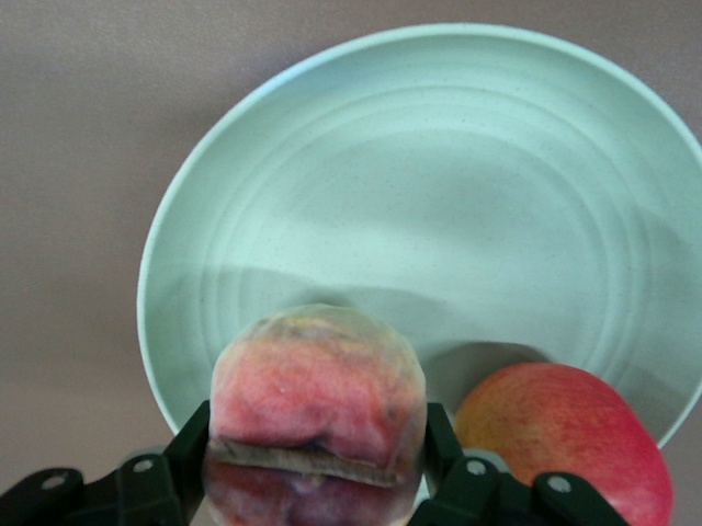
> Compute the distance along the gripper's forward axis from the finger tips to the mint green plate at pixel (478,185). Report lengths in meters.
0.014 m.
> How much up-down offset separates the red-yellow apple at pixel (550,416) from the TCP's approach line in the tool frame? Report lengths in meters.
Up: 0.004 m.
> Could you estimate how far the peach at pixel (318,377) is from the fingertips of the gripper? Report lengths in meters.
0.050 m.
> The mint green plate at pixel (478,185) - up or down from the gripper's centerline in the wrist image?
Up.
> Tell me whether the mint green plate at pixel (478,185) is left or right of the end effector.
Right.
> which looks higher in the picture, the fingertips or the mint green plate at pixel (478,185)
The mint green plate at pixel (478,185).
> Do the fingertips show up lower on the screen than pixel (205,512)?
No.
